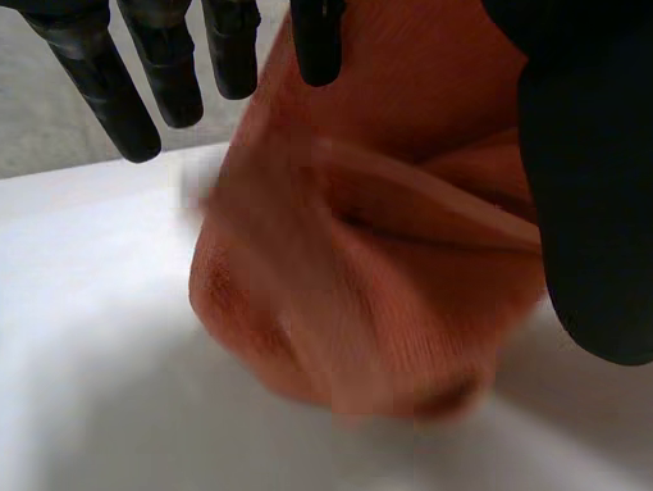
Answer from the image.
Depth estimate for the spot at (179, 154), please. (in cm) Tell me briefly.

The camera is separated from the spot at (179, 154) by 60.8 cm.

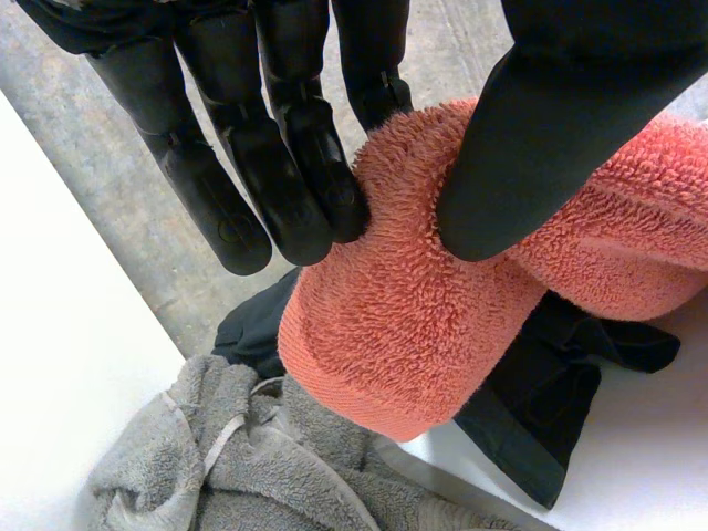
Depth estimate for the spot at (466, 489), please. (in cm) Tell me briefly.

The camera is separated from the spot at (466, 489) by 26.5 cm.

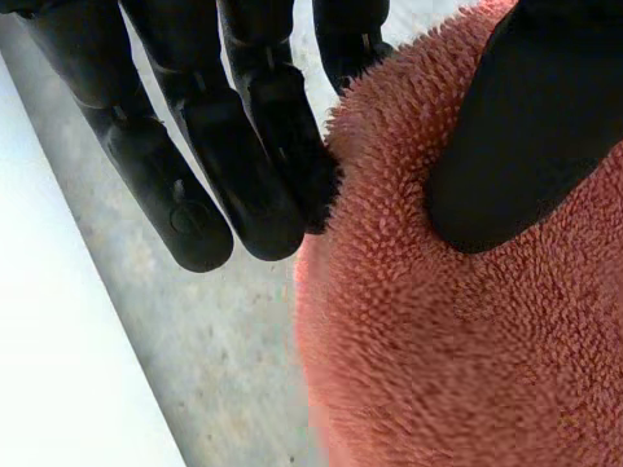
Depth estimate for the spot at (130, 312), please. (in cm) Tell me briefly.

The camera is separated from the spot at (130, 312) by 71.2 cm.

